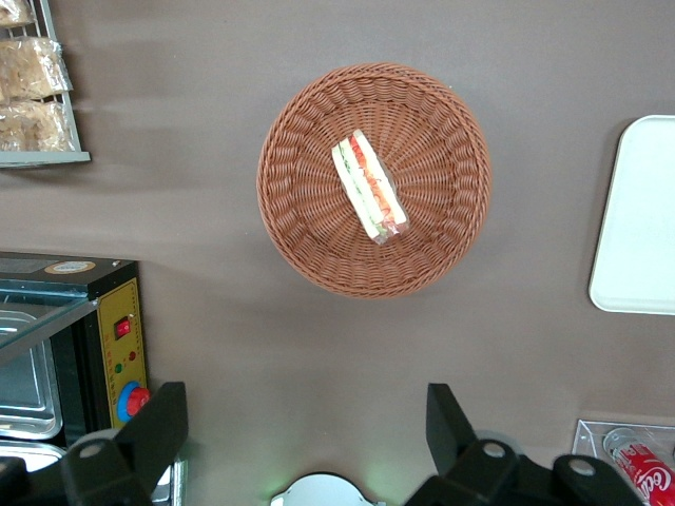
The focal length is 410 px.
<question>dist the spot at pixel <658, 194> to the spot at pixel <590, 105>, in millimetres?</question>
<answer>152 millimetres</answer>
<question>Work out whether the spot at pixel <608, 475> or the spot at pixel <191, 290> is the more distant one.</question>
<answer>The spot at pixel <191, 290></answer>
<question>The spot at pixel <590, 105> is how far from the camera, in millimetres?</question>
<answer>520 millimetres</answer>
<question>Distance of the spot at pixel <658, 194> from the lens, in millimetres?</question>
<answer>540 millimetres</answer>
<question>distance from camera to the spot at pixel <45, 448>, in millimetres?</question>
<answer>577 millimetres</answer>
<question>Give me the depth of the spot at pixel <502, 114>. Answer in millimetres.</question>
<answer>531 millimetres</answer>
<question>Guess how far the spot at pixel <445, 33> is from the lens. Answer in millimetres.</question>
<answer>511 millimetres</answer>
